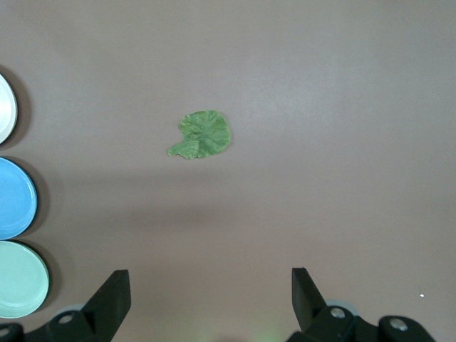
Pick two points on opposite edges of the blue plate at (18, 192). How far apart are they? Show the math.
Actual span ≈ 15.7 cm
Opposite edges: (18, 167), (18, 234)
Span in pixels = 234 - 167 = 67 px
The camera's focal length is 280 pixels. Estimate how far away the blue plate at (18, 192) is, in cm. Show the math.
Distance from the camera = focal length · actual span / span in pixels = 280 · 15.7 / 67 = 65.6 cm
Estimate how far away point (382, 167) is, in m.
0.62
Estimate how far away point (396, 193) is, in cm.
62.9
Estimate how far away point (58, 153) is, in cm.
63.2
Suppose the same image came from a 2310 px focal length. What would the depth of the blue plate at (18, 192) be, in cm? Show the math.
Distance from the camera = focal length · actual span / span in pixels = 2310 · 15.7 / 67 = 541.3 cm
